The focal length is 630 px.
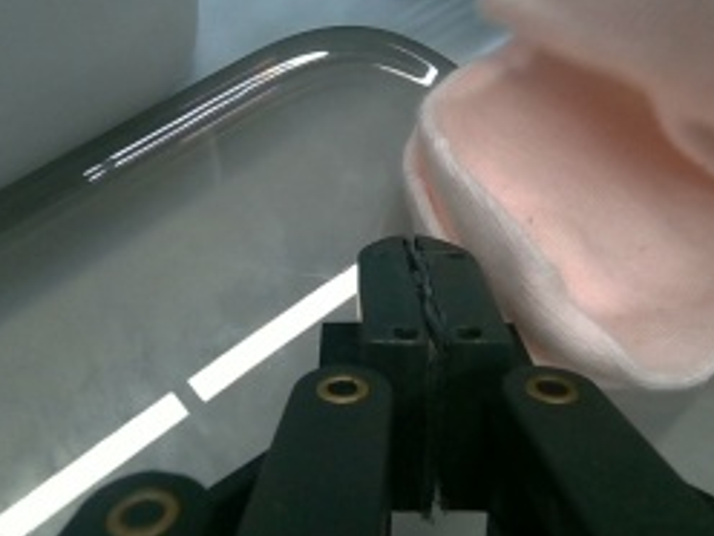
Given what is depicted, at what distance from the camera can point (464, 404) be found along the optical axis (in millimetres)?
62

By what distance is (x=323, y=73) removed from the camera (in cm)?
15.4

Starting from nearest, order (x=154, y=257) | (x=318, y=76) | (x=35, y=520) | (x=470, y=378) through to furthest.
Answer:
1. (x=470, y=378)
2. (x=35, y=520)
3. (x=154, y=257)
4. (x=318, y=76)

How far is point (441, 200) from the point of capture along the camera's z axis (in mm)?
107

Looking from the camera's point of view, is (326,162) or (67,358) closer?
(67,358)

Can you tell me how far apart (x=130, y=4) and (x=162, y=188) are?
0.038m

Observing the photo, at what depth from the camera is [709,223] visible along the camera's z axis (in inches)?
4.27

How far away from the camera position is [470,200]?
103 millimetres

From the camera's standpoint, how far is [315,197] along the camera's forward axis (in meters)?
0.139

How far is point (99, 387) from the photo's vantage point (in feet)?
0.377

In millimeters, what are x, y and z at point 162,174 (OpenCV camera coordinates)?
(-43, -21, 136)

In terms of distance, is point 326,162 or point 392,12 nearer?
point 326,162

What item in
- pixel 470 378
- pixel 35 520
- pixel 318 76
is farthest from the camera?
pixel 318 76

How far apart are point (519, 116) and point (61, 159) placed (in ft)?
0.307

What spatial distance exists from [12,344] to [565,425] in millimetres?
105

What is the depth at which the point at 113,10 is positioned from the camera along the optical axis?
0.362 feet

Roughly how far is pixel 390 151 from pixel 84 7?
71 millimetres

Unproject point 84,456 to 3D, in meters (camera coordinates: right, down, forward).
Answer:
(-0.048, 0.033, 0.109)

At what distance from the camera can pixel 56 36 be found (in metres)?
0.105

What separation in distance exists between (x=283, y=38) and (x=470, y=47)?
0.165 ft

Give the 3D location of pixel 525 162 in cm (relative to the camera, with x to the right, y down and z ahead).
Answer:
(3.0, -1.9, 11.0)

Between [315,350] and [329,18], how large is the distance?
0.094 meters

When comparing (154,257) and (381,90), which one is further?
(381,90)
